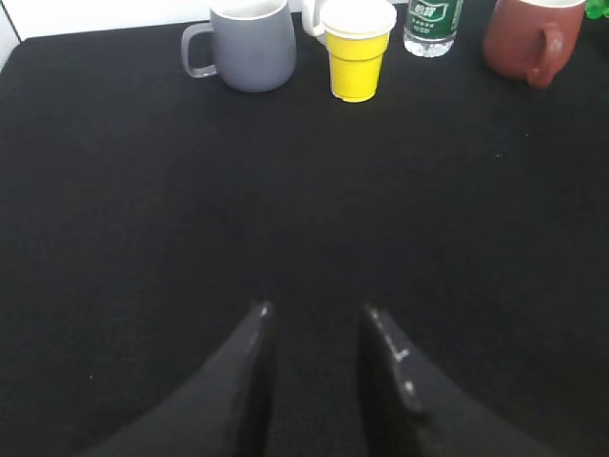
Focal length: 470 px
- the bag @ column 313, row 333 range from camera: No bag in view.
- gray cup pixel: column 253, row 43
